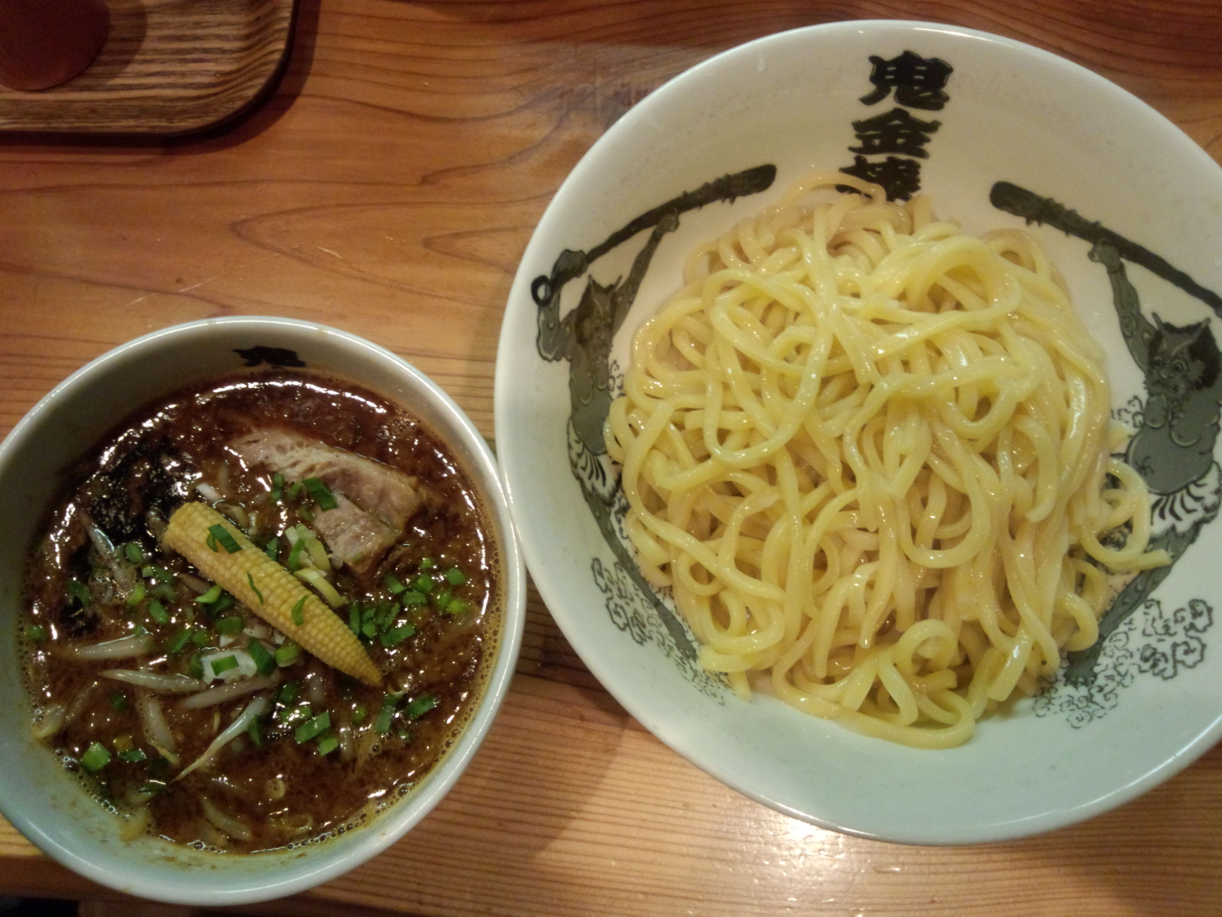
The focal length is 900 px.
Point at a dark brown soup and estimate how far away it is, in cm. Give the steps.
Position in the image: (225, 649)
Endpoints: (93, 788), (426, 433)
Span in pixels = √((426 - 93)² + (788 - 433)²) = 487 px
Actual span ≈ 14.2 cm
Depth = focal length · actual span / span in pixels = 900 · 14.2 / 487 = 26.2 cm
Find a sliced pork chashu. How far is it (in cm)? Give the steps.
Position in the image: (352, 491)
Endpoints: (247, 434), (401, 532)
Span in pixels = √((401 - 247)² + (532 - 434)²) = 183 px
Actual span ≈ 5.4 cm
Depth = focal length · actual span / span in pixels = 900 · 5.4 / 183 = 26.6 cm
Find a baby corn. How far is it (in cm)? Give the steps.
Position in the image: (265, 588)
Endpoints: (172, 515), (380, 681)
Span in pixels = √((380 - 172)² + (681 - 515)²) = 266 px
Actual span ≈ 7.5 cm
Depth = focal length · actual span / span in pixels = 900 · 7.5 / 266 = 25.4 cm
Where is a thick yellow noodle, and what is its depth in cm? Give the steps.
Position in the image: (875, 462)
Endpoints: (743, 222), (1007, 697)
Span in pixels = √((1007 - 743)² + (697 - 222)²) = 543 px
Actual span ≈ 16.7 cm
Depth = focal length · actual span / span in pixels = 900 · 16.7 / 543 = 27.7 cm
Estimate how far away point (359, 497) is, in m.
0.267
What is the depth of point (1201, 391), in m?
0.278
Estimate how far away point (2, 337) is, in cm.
32.1
